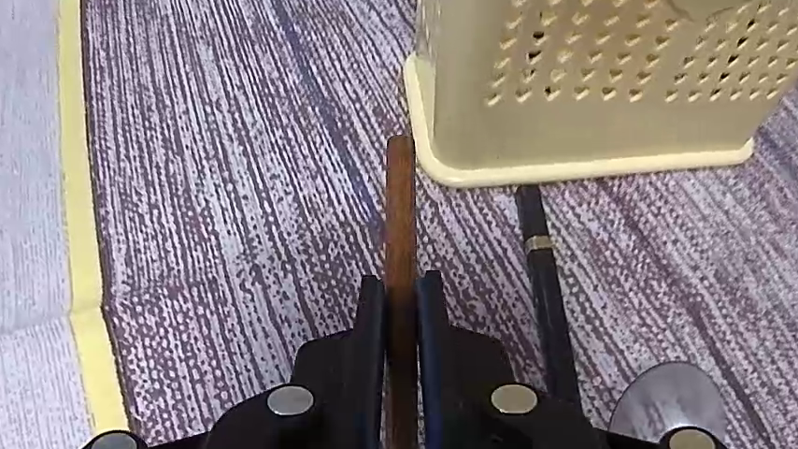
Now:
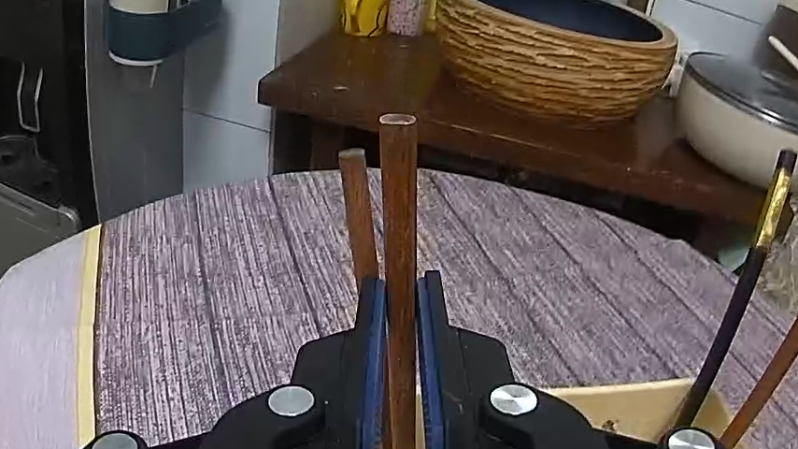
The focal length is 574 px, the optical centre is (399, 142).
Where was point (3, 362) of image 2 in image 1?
out of view
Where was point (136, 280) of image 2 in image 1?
out of view
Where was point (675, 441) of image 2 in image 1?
on the gripper
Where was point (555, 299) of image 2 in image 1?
out of view
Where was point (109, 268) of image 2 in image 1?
out of view
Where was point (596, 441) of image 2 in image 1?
on the gripper
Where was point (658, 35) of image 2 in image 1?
out of view
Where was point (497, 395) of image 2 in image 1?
on the gripper
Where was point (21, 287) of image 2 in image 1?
out of view
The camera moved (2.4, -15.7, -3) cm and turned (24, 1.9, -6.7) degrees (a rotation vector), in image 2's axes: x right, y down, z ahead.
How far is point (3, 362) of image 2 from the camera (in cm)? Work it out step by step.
Same point in image 1: out of view, so can't triangulate
Depth by eye ≈ 29.2 cm
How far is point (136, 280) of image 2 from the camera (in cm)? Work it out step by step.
Same point in image 1: out of view, so can't triangulate
Depth by eye ≈ 39.5 cm
